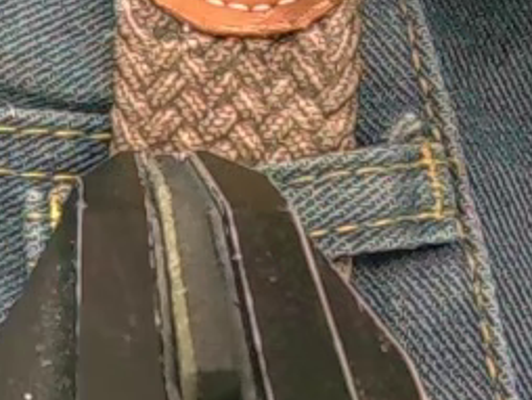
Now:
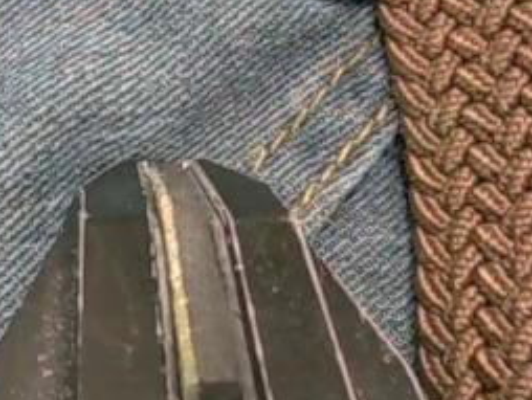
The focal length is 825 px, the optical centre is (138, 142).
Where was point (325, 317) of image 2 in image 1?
on the gripper
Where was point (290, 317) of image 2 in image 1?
on the gripper
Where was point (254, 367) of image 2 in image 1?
on the gripper
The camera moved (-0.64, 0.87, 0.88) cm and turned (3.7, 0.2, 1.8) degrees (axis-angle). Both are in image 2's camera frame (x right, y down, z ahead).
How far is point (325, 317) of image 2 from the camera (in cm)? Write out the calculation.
Same point in image 1: it moves with the camera, so can't triangulate
Estimated depth ≈ 6.6 cm
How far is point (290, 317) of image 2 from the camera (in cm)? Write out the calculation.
Same point in image 1: it moves with the camera, so can't triangulate
Estimated depth ≈ 6.6 cm
